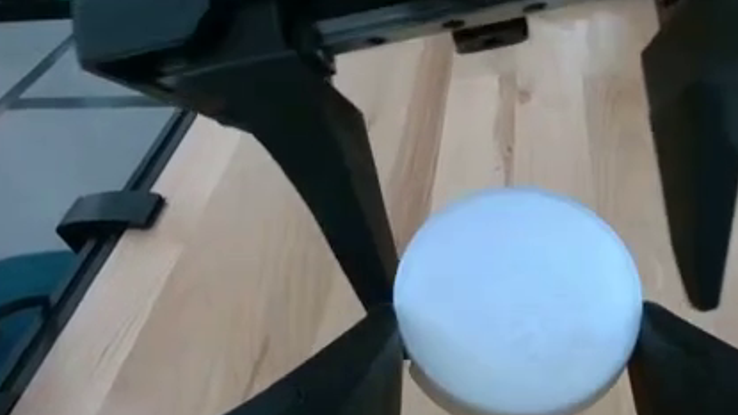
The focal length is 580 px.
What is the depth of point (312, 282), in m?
0.30
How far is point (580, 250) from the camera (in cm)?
10.6
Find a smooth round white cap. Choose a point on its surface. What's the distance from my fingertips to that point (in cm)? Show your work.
Where the fingertips would meet: pixel (511, 326), depth ≈ 10.9 cm
Smooth round white cap: pixel (518, 289), depth ≈ 10.2 cm
Ahead = object depth - fingertip depth = 10.2 - 10.9 = -0.7 cm
Right of the fingertips ≈ 0.1 cm
Down from the fingertips ≈ -0.8 cm
Total distance = √(ahead² + right² + down²) = √((-0.7)² + 0.1² + (-0.8)²) = 1.1 cm
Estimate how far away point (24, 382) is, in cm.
27.4
